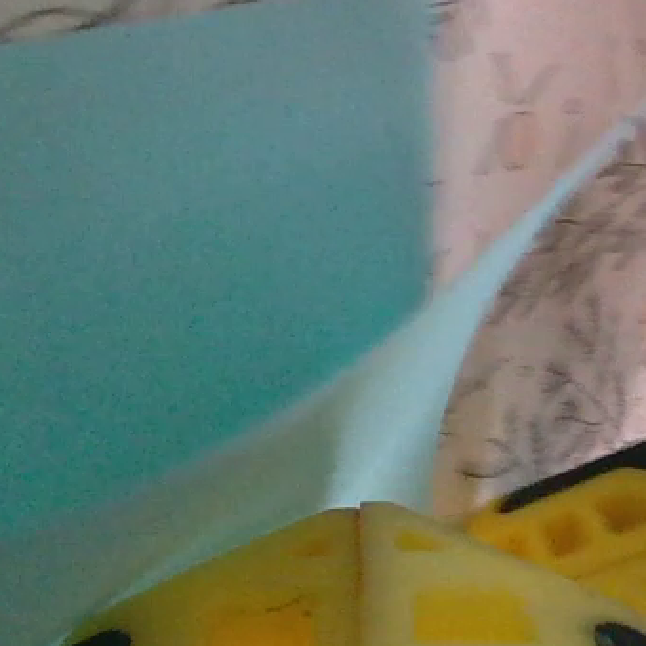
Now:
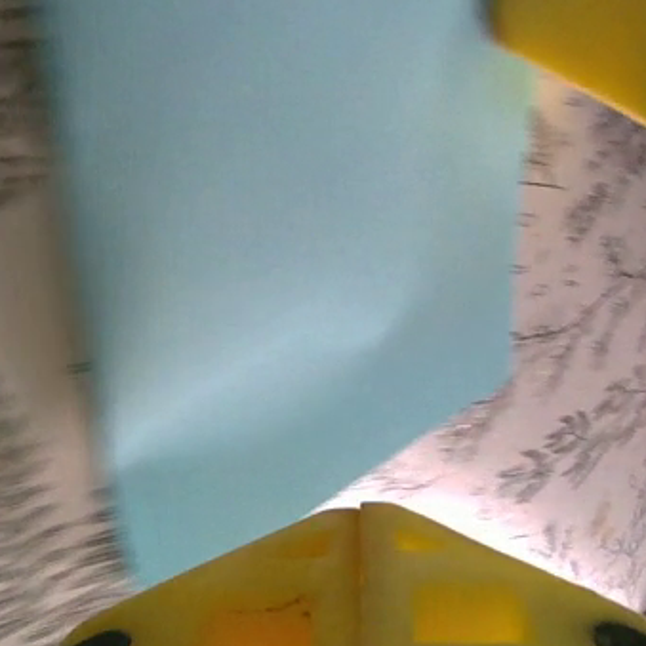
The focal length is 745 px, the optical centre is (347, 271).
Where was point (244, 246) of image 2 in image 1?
out of view
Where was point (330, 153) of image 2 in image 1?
out of view
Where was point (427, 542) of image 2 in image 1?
on the gripper
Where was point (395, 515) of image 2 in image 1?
on the gripper
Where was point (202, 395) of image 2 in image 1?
out of view
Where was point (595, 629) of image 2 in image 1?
on the gripper
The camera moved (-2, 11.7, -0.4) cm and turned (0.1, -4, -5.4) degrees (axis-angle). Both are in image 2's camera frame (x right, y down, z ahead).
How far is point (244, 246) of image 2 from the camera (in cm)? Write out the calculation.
Match in image 1: out of view, so can't triangulate
Depth ≈ 11.1 cm
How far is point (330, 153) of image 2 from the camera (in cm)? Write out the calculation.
Match in image 1: out of view, so can't triangulate
Depth ≈ 11.7 cm
